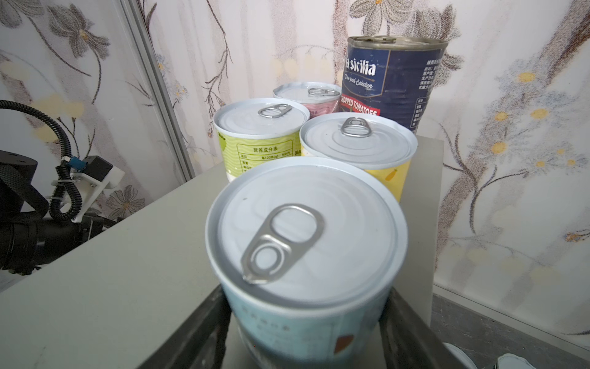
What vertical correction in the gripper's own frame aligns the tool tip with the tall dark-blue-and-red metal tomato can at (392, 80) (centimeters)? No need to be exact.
up: 8

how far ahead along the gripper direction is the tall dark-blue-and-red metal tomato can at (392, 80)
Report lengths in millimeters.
101

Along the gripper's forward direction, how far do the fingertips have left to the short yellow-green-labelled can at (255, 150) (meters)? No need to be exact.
0.07

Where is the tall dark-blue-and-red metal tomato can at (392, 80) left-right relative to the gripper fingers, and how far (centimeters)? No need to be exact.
right: 7

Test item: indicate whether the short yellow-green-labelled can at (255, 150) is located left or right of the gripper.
left

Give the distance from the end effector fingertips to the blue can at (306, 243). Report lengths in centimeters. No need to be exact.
4

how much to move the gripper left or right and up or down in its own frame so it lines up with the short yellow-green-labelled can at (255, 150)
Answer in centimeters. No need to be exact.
left: 3; up: 4

